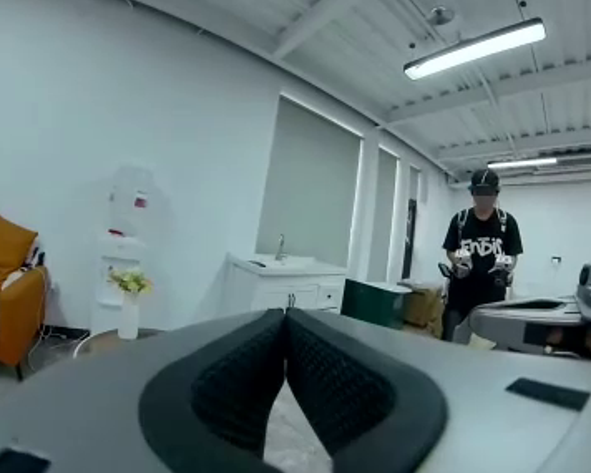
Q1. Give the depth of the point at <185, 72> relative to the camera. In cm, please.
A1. 171.3

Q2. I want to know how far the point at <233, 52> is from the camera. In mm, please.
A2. 1932

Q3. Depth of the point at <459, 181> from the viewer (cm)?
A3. 490.6

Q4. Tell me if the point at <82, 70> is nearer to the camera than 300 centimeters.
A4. Yep

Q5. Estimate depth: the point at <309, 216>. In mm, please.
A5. 2826

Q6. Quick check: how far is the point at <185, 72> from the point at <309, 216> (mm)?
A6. 1937

